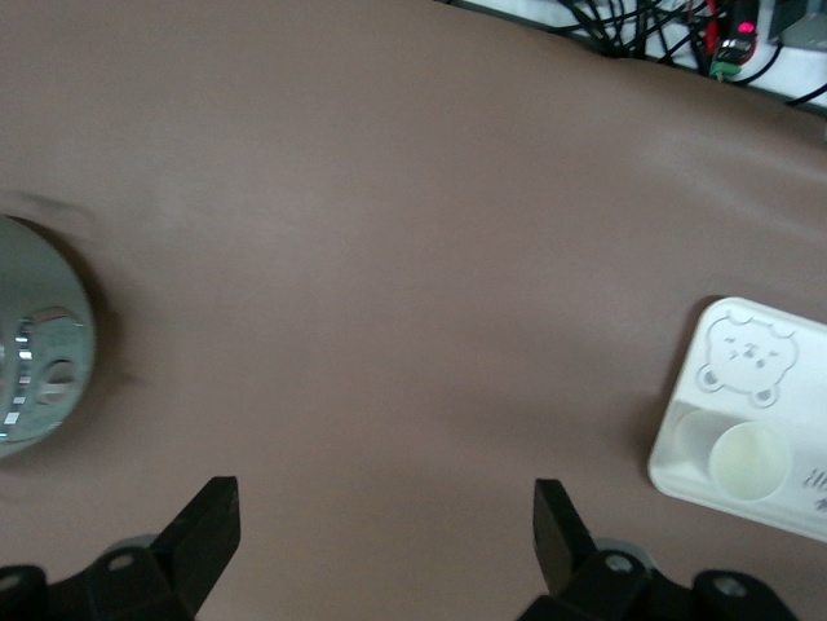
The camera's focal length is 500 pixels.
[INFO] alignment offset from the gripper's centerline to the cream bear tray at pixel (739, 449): 30.4 cm to the right / 8.5 cm down.
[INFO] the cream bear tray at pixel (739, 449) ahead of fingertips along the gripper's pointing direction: 28.4 cm.
